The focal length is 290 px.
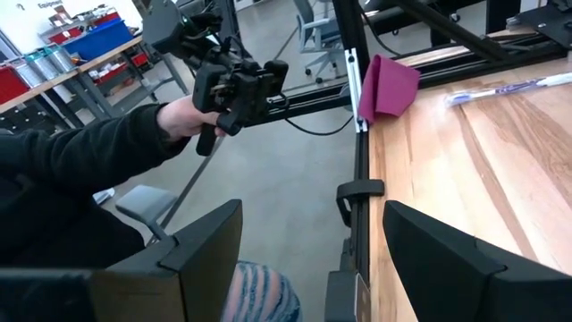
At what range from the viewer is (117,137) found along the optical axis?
0.44 metres

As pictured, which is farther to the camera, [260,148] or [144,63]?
[144,63]

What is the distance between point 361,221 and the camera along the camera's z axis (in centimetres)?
35.0

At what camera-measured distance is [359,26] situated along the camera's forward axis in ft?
1.61

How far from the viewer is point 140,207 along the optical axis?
2.108ft

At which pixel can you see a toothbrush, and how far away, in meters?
[509, 88], 0.438 meters

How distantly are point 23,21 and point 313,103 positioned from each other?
17.093ft

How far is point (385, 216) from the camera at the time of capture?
0.10 metres

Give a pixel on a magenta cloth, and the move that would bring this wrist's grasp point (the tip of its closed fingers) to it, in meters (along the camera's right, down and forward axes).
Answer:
(389, 85), offset (0.158, -0.143, 0.365)

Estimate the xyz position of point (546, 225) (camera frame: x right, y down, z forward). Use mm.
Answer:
(241, 59, 267)

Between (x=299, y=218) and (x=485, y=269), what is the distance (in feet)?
5.04

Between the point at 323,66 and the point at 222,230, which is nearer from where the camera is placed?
the point at 222,230

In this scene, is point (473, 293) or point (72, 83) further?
point (72, 83)

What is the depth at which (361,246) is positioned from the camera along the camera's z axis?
1.051ft

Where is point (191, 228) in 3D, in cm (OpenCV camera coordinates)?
(-2.6, 1.8, 7.9)

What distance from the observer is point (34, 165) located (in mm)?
437

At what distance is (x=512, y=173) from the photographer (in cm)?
32.4

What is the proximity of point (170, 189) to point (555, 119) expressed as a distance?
2.31 meters

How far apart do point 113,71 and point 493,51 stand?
13.694 ft
